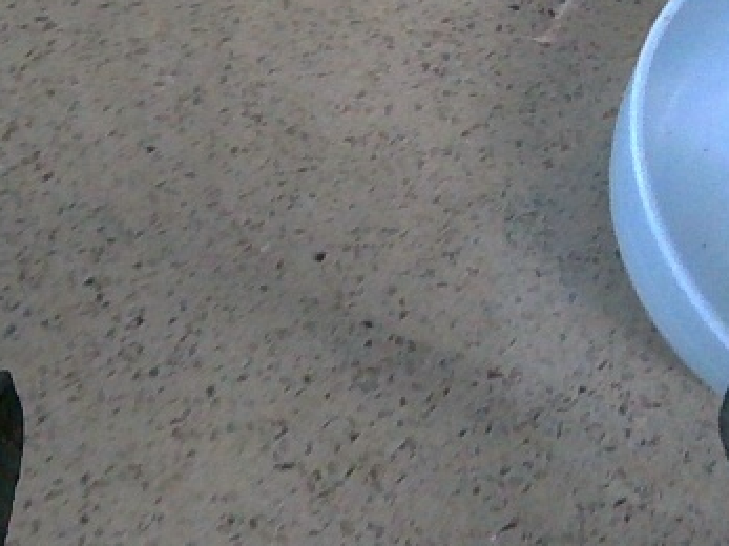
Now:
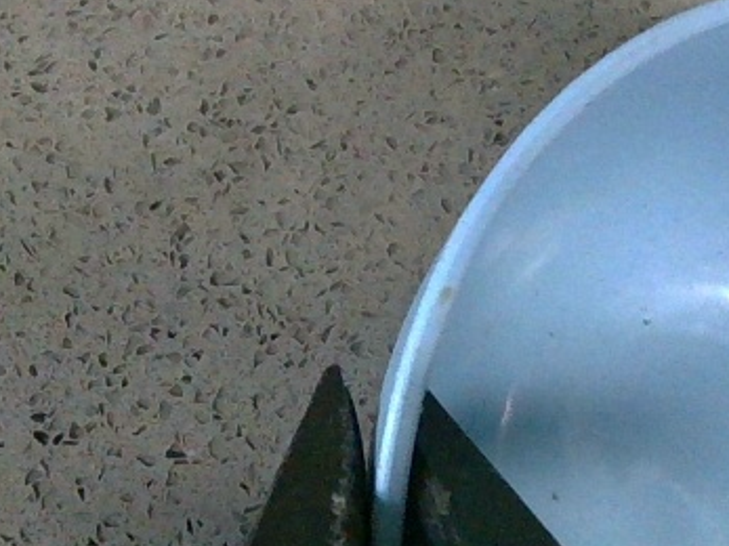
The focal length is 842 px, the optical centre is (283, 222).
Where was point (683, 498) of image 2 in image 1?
out of view
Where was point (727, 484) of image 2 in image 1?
out of view
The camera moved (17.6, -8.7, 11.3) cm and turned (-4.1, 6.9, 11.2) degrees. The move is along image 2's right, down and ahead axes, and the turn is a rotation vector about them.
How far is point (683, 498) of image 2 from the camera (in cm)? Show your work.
Same point in image 1: out of view, so can't triangulate
Depth ≈ 12.7 cm
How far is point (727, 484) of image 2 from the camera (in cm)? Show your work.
Same point in image 1: out of view, so can't triangulate
Depth ≈ 12.8 cm
